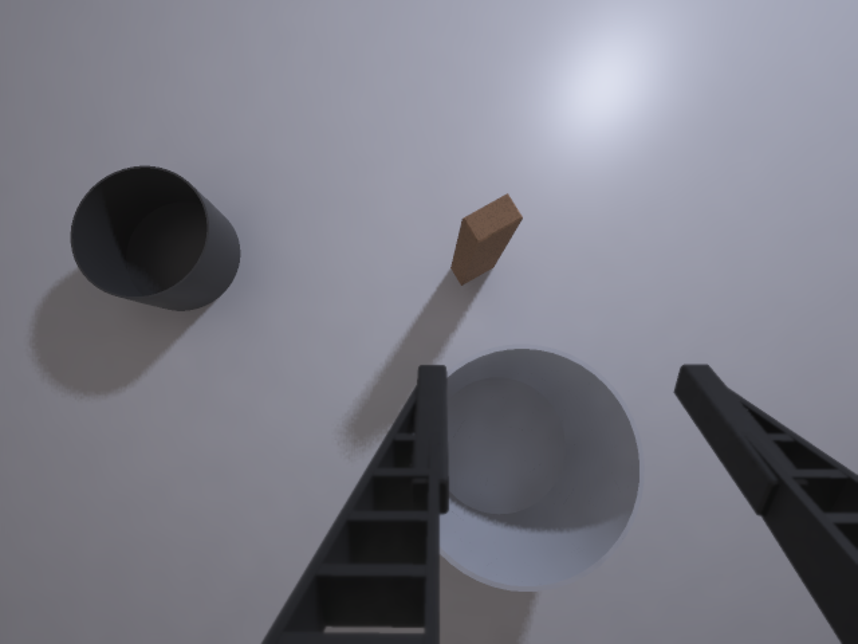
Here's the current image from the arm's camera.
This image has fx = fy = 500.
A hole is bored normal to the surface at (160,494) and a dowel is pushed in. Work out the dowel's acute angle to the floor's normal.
0 degrees.
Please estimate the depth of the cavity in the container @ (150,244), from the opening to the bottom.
4.9 centimeters.
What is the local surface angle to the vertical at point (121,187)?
1 degree.
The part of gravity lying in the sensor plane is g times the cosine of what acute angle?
83 degrees.
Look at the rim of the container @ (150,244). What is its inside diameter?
7.5 centimeters.
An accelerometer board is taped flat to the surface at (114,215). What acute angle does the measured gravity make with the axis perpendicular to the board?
88 degrees.
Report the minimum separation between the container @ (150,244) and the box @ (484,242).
13.9 centimeters.
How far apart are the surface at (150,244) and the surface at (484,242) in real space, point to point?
22.9 centimeters.
